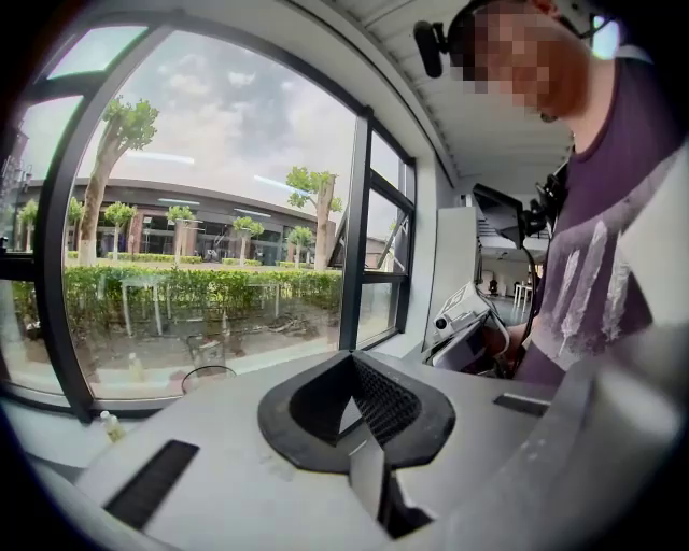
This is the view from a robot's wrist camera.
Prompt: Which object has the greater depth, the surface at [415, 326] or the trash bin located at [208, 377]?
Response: The surface at [415, 326].

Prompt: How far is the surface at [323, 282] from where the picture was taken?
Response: 105.7 cm.

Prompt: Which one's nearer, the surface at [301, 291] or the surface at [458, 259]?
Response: The surface at [301, 291].

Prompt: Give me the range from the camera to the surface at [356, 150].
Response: 104.0 cm.

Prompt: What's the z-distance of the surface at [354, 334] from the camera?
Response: 110.2 cm.

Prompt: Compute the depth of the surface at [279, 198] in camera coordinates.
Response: 81.7 cm.

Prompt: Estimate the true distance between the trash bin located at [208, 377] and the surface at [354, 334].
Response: 92.8 cm.

